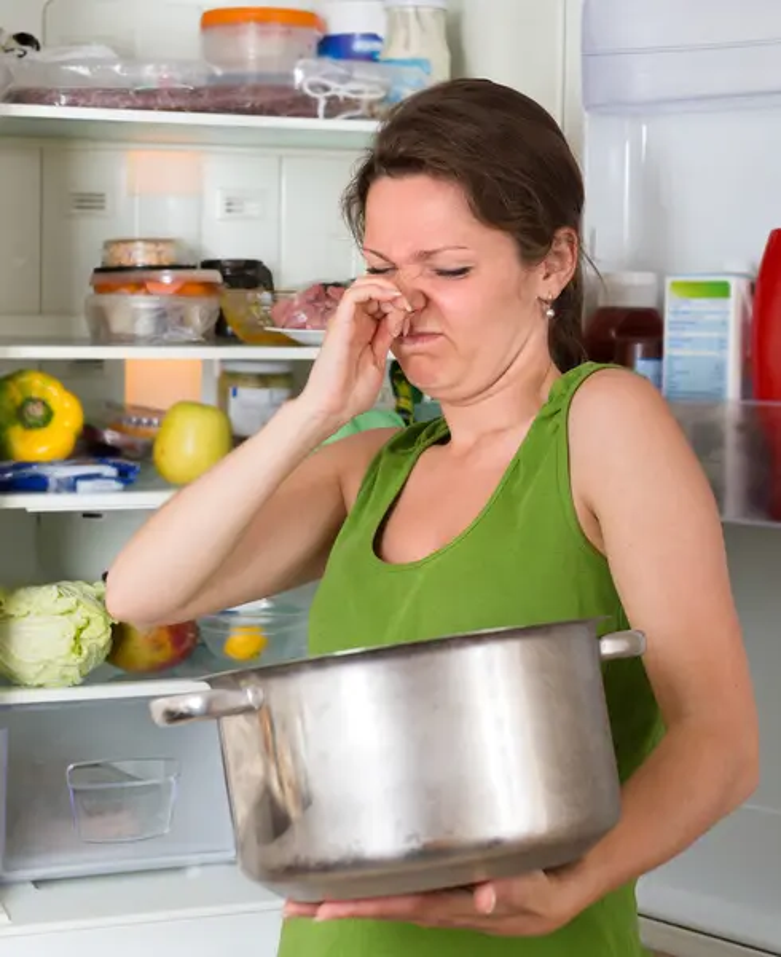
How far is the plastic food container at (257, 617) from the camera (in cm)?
233.2
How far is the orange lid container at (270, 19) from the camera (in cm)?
228.9
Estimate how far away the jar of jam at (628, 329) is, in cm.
185.9
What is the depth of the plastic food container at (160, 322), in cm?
228.3
